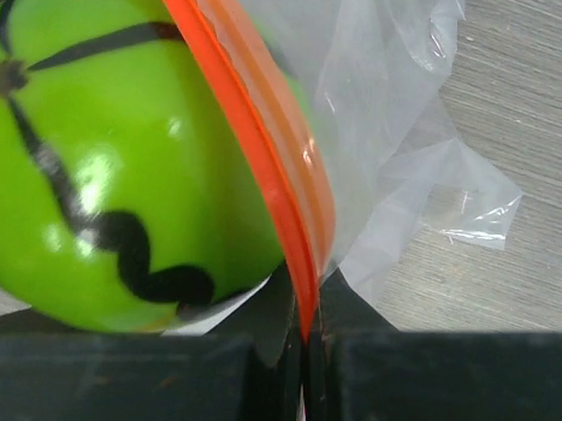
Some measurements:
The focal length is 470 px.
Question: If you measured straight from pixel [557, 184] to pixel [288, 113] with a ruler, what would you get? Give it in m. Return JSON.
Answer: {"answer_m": 0.286}

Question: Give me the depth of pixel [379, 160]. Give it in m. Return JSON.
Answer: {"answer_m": 0.321}

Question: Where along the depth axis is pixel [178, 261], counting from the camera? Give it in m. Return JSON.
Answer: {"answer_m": 0.092}

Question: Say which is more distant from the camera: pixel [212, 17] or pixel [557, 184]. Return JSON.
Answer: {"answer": "pixel [557, 184]"}

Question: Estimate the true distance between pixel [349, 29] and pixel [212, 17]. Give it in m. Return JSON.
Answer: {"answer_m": 0.253}

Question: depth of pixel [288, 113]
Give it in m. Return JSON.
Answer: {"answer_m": 0.096}

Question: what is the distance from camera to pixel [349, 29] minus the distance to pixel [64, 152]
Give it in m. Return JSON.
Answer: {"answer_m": 0.231}

